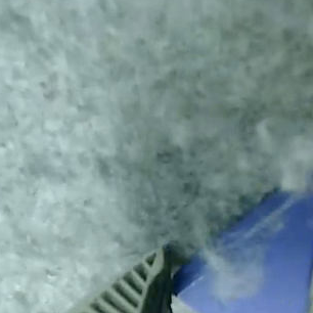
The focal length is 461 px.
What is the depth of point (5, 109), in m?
0.107
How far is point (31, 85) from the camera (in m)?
0.105
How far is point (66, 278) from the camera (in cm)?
12.9
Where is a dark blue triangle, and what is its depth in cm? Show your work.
Location: (266, 281)
Edges: (185, 264), (310, 285)
Size in pixels = √((310 - 185)² + (285 - 264)²) = 127 px
Physical size ≈ 3.4 cm
Depth = focal length × physical size / size in pixels = 461 × 3.4 / 127 = 12.3 cm
